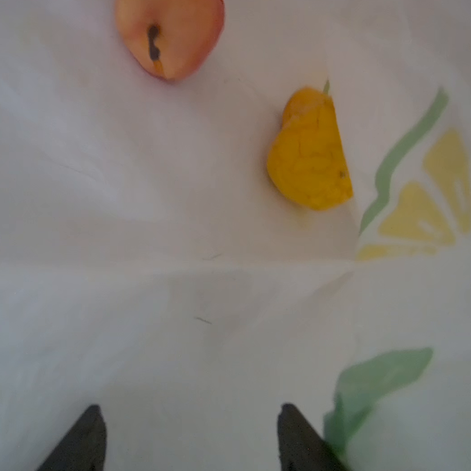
range to the reddish-orange fruit: 15.4 cm.
fingers to the yellow pear forward along the tool axis: 12.4 cm.
the yellow pear left or right of hand: Right.
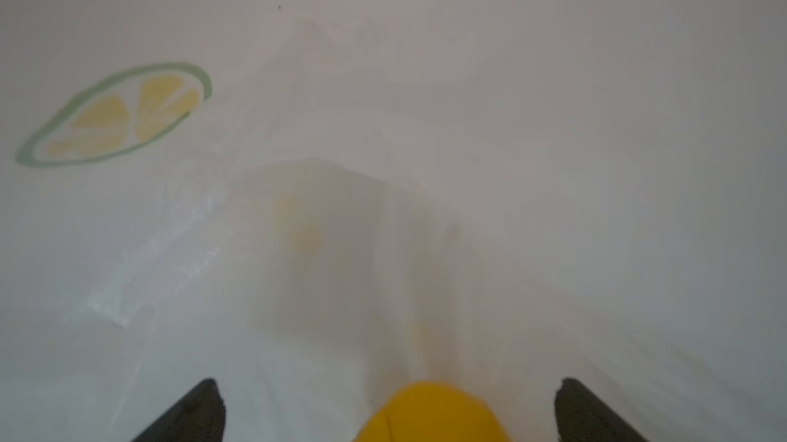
range to the plastic bag at (x=365, y=115): 20.8 cm.
the plastic bag at (x=365, y=115) left or right of hand: Left.
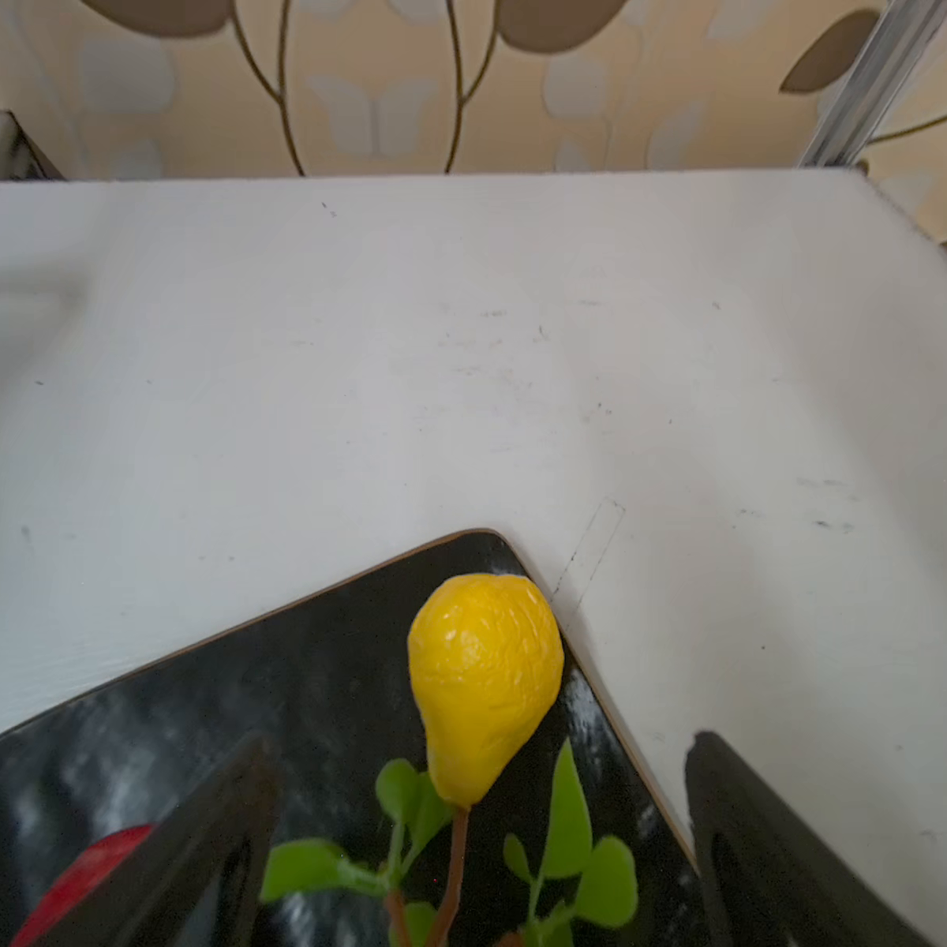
range to the pear at (x=480, y=672): 15.7 cm.
the black tray at (x=196, y=739) left or right of hand: Left.
